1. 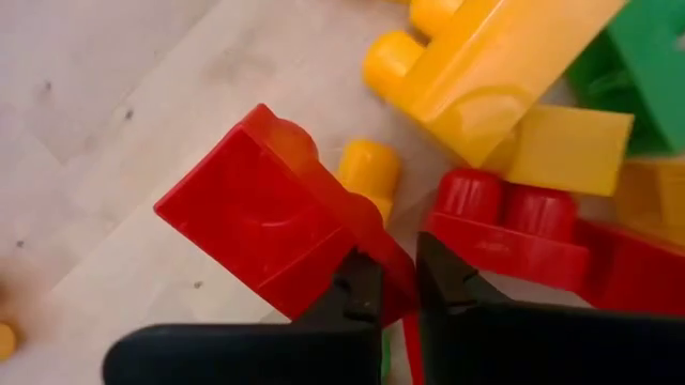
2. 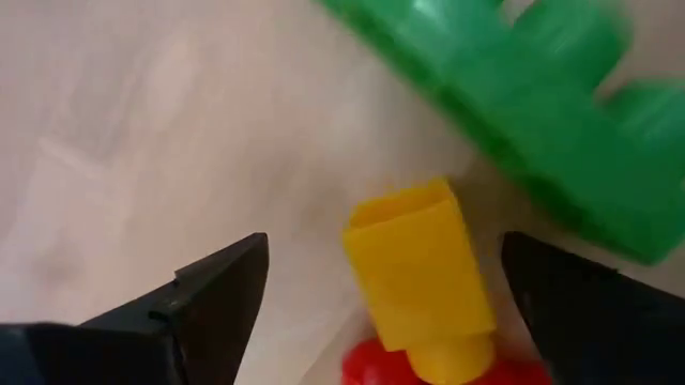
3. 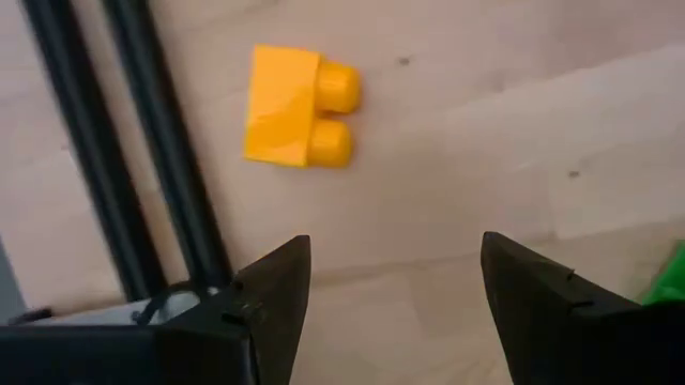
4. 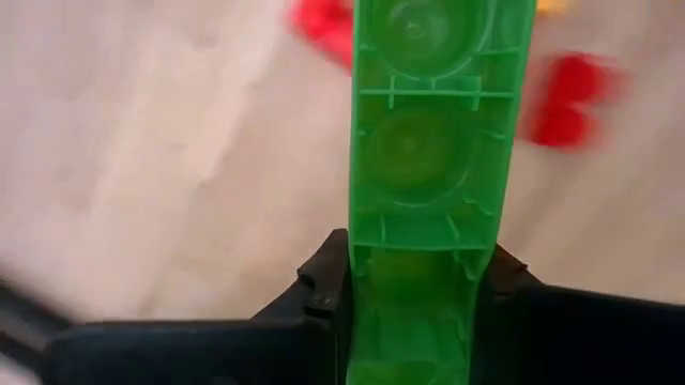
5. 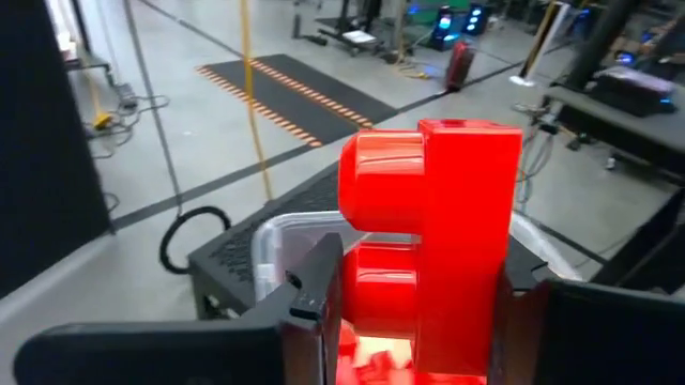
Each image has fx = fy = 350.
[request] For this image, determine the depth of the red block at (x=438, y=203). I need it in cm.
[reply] around 8.0 centimeters
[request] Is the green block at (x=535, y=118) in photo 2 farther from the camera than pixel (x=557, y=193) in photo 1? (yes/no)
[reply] no
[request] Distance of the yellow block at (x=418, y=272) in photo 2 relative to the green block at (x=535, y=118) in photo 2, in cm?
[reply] around 4.9 centimeters
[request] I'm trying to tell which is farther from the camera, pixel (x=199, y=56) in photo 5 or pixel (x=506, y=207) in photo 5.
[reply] pixel (x=199, y=56) in photo 5
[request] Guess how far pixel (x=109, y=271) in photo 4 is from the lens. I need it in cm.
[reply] around 34.2 centimeters
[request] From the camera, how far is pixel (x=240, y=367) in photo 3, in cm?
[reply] around 5.5 centimeters
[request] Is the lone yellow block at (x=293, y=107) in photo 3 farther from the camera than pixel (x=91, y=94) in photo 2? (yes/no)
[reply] yes
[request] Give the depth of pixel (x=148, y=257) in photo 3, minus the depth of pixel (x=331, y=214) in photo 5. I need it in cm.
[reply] -5.3 centimeters
